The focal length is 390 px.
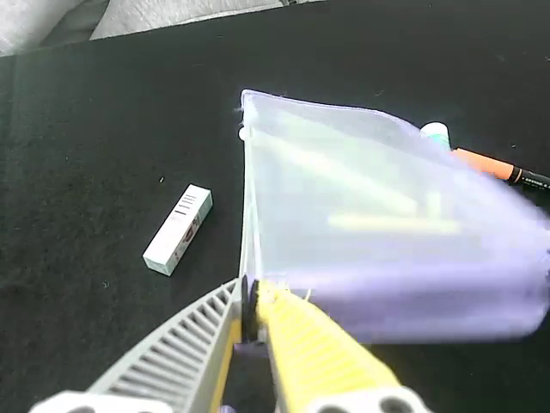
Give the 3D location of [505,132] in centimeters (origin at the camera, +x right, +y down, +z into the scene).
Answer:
(19.5, -5.9, 31.9)

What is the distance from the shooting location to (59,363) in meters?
0.212

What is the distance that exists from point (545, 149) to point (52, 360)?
372mm

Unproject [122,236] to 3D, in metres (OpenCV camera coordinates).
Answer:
(-0.095, 0.021, 0.260)

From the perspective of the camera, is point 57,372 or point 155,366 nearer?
point 155,366

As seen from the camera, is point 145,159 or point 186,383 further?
point 145,159

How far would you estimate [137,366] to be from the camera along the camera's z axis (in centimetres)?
8.4

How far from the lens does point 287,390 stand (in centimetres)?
8.7

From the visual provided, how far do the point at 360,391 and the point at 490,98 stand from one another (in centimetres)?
34.4

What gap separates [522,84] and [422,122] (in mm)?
114

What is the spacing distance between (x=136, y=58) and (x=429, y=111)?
0.901 feet

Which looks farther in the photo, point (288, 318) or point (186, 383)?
point (288, 318)

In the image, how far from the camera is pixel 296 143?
26.9cm

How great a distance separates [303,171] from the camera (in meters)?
0.249

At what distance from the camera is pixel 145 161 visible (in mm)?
299

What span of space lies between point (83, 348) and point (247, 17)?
0.356 metres

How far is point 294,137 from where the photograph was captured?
0.274 m

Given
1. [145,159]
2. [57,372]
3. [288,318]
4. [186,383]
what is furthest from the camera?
[145,159]

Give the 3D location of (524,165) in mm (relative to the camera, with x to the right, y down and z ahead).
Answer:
(196, -29, 297)

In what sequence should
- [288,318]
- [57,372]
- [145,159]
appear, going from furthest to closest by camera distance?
[145,159]
[57,372]
[288,318]

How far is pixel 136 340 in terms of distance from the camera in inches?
8.62

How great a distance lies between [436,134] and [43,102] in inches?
12.68

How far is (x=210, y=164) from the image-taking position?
29.7 centimetres
